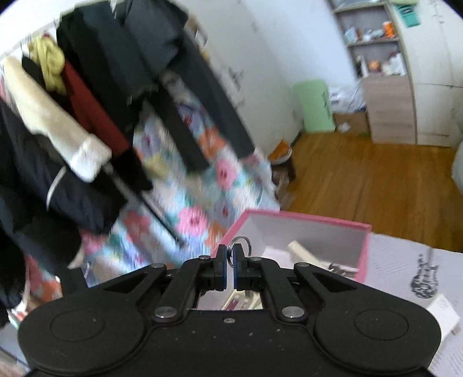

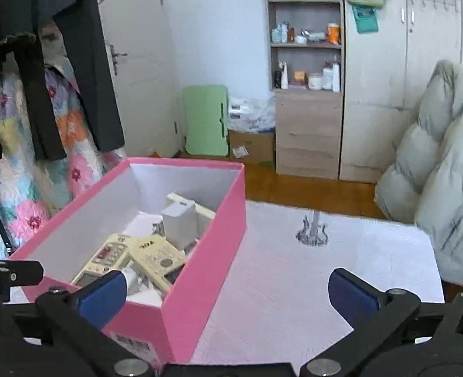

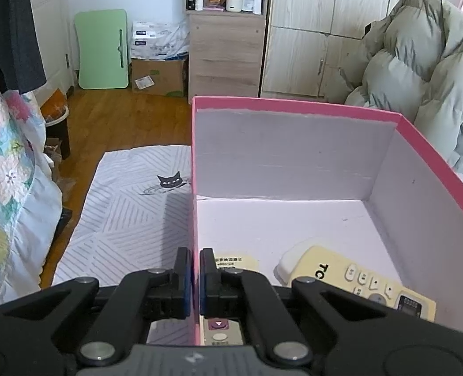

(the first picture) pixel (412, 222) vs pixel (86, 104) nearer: pixel (86, 104)
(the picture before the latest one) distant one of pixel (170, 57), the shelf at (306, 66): pixel (170, 57)
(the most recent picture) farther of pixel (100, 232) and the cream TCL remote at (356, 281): pixel (100, 232)
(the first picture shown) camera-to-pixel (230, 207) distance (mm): 1170
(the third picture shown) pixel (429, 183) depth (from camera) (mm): 241
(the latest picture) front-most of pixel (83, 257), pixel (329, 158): pixel (83, 257)
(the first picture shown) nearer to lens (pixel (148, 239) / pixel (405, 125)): pixel (148, 239)
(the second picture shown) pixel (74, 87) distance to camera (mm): 1087
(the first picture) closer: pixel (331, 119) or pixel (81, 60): pixel (81, 60)
